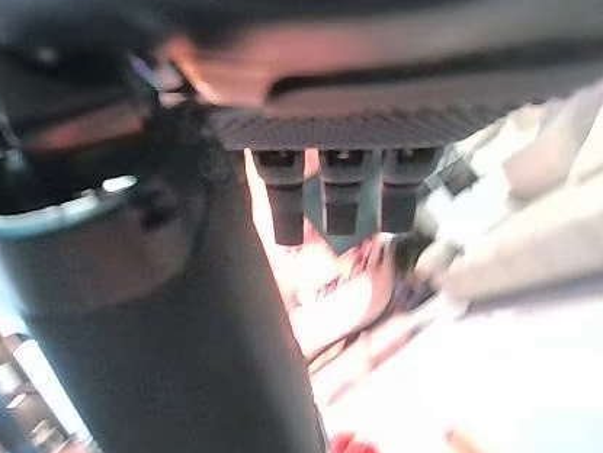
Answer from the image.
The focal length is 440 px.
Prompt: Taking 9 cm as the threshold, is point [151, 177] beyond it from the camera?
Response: No.

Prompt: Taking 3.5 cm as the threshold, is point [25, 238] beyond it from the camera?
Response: Yes.

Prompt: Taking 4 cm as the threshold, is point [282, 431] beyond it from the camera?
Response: Yes.

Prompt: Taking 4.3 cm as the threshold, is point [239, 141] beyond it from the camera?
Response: Yes.

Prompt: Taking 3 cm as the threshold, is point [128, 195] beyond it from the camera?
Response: Yes.

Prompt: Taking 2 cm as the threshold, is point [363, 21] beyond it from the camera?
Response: Yes.

